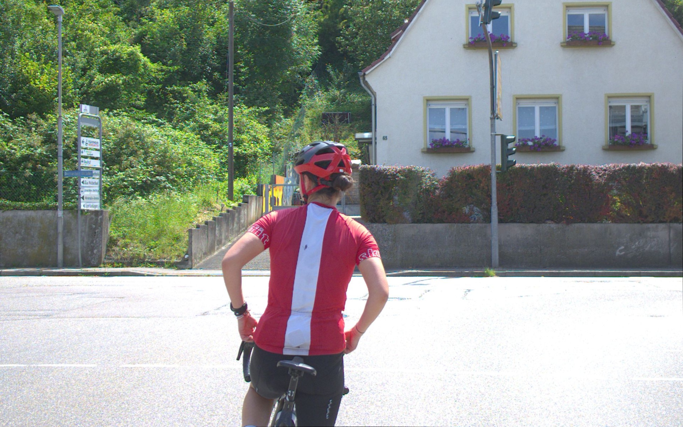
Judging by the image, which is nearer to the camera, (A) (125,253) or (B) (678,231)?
(B) (678,231)

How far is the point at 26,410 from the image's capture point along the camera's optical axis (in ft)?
28.5

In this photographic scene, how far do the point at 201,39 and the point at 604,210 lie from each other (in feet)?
94.3

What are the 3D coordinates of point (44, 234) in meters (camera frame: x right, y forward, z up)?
(-7.53, 31.14, -0.65)

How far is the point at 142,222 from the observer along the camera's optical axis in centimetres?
3240

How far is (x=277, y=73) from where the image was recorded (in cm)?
5500

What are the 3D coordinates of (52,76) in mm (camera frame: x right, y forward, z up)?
(-8459, 35983, 3881)

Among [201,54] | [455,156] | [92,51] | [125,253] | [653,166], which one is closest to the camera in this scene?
[653,166]

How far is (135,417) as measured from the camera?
8.36 meters

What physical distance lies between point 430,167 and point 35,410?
2151 centimetres

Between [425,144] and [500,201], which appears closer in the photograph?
[500,201]

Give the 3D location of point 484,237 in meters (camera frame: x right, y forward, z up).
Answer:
(3.53, 29.57, -0.69)

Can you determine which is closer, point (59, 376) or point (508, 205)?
point (59, 376)

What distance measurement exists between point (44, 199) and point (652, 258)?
15.8 meters

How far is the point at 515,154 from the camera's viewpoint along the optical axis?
29084 mm

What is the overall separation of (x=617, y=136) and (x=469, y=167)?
699cm

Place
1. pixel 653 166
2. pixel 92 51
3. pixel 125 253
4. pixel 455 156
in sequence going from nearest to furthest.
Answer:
pixel 653 166, pixel 125 253, pixel 455 156, pixel 92 51

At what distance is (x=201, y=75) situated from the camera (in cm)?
5418

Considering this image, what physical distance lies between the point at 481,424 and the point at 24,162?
26939 mm

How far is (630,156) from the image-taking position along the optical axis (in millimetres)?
34502

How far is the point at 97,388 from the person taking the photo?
31.4ft

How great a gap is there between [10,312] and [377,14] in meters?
45.0

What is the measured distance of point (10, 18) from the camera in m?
42.9
